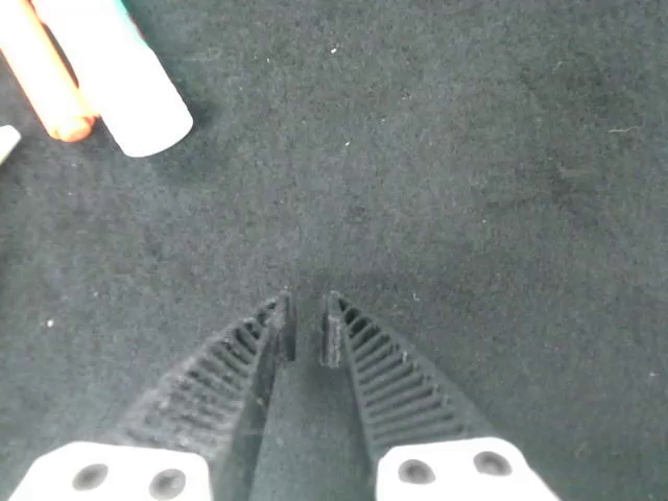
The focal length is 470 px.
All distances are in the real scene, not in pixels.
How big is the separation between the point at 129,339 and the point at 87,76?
0.078m

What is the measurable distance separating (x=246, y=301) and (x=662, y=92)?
14.7 cm

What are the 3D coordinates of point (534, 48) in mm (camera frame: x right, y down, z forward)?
(66, -62, 151)

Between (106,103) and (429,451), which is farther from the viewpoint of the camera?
(106,103)

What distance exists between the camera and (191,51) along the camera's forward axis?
0.149 m

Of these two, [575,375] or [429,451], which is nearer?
[429,451]

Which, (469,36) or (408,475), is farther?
(469,36)

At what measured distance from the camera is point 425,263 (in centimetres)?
14.6

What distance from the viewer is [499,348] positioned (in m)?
0.145

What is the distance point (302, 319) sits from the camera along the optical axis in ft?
0.472

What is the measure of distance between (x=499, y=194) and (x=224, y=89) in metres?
0.092

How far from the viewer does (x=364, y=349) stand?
0.341ft

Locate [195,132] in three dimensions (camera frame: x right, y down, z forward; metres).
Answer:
(-0.041, -0.035, 0.147)

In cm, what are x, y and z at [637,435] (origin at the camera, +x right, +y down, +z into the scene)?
(9.4, 5.9, 14.4)

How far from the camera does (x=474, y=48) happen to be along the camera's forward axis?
0.493 ft

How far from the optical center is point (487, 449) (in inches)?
3.03

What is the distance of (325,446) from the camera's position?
0.142 meters

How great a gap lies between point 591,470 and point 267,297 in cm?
11.1

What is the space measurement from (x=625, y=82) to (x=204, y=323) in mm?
152

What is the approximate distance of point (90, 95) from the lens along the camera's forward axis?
14.0 cm

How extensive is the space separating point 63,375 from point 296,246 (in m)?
0.079
